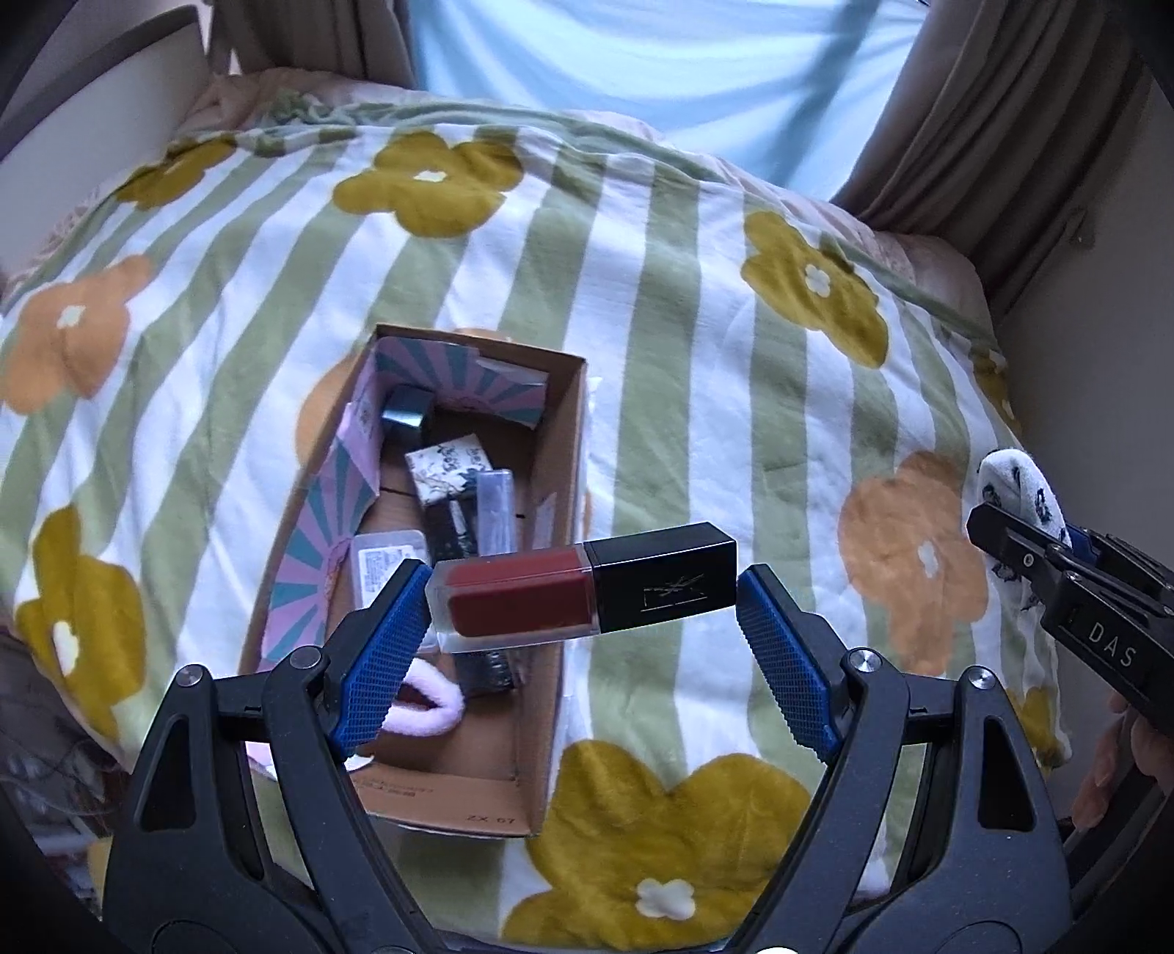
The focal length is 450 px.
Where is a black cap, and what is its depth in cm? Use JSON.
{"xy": [682, 571], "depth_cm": 11.4}
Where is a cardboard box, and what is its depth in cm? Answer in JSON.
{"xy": [475, 780], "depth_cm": 23.3}
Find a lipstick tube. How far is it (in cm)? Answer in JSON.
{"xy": [593, 588], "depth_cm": 11.0}
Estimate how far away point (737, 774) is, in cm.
26.7
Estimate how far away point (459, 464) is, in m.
0.347
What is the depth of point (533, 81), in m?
0.777
